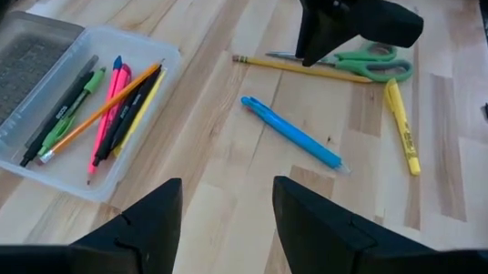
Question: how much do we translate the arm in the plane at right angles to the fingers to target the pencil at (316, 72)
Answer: 14.4 centimetres to the right and 0.6 centimetres up

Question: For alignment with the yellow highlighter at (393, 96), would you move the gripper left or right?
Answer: right

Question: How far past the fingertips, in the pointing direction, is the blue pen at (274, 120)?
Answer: 23.7 centimetres

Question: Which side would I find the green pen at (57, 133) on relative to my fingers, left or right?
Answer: left

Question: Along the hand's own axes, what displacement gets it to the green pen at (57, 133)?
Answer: 17.4 centimetres to the left, 5.0 centimetres down and 21.6 centimetres forward

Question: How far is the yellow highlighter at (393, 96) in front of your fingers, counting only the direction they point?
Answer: 27.3 centimetres

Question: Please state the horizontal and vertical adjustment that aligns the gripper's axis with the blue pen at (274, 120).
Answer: 7.3 centimetres to the right and 4.1 centimetres down

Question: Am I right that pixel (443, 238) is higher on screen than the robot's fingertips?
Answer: no

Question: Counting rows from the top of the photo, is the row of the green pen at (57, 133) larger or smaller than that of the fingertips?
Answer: smaller

